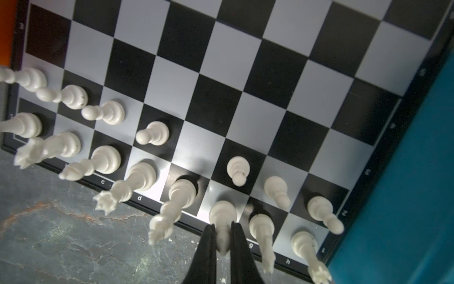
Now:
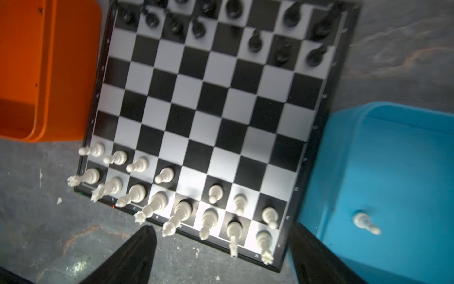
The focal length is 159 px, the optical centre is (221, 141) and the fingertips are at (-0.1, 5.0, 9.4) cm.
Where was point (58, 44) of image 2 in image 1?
out of view
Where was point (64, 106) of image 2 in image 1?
out of view
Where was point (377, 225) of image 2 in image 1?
out of view
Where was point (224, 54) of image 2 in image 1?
out of view
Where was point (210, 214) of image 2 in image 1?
[228, 206]
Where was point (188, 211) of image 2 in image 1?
[191, 194]
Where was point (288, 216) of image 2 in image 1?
[346, 211]
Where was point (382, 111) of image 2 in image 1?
out of view
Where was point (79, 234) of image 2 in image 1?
[21, 212]
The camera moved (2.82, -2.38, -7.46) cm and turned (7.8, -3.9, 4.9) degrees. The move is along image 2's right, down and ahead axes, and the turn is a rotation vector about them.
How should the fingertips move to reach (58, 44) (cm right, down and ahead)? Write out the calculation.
Same point in image 1: out of view, so can't triangulate
Depth ≈ 17.2 cm
Right of the camera ≈ -17.7 cm
Down from the camera ≈ -9.8 cm
Offset = (right, down, depth) - fingertips = (-17.7, -9.8, 17.2) - (-0.1, 5.0, 9.4) = (-17.6, -14.8, 7.8) cm
Would closing now pinch that exact spot? no
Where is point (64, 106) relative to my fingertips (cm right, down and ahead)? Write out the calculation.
Same point in image 1: out of view, so can't triangulate
Depth ≈ 18.6 cm
Right of the camera ≈ -18.5 cm
Down from the camera ≈ -3.9 cm
Offset = (right, down, depth) - fingertips = (-18.5, -3.9, 18.6) - (-0.1, 5.0, 9.4) = (-18.4, -8.9, 9.2) cm
Would closing now pinch that exact spot? no
